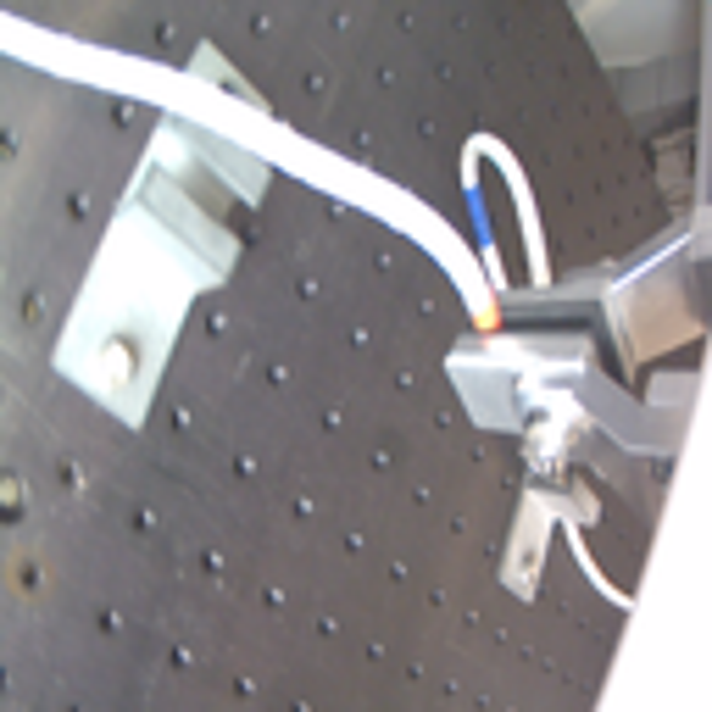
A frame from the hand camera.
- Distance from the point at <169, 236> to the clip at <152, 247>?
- approx 0.019 m
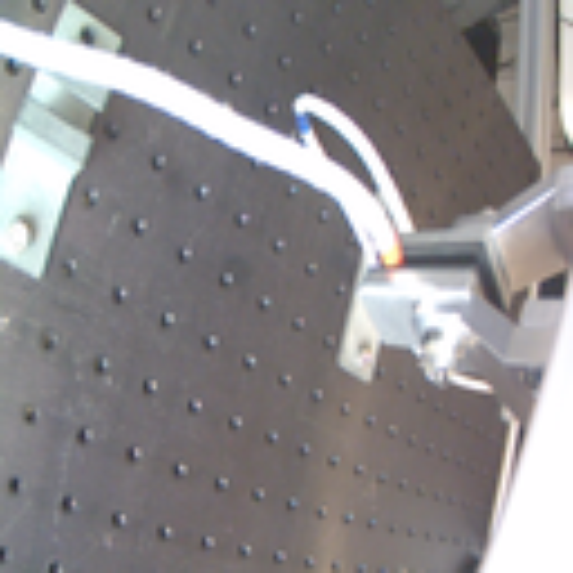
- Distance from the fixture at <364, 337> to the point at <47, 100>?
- approx 0.211 m
